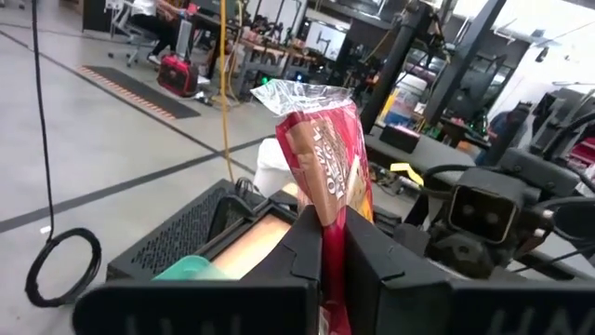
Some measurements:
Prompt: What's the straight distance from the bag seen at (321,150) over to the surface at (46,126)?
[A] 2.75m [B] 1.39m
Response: [A] 2.75m

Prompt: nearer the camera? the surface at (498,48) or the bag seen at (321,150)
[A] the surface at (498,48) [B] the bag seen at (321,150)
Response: [B] the bag seen at (321,150)

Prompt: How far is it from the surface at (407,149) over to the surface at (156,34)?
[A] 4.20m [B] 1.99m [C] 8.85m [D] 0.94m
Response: [A] 4.20m

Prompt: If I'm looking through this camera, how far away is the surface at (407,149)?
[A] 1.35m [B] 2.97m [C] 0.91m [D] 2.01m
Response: [C] 0.91m

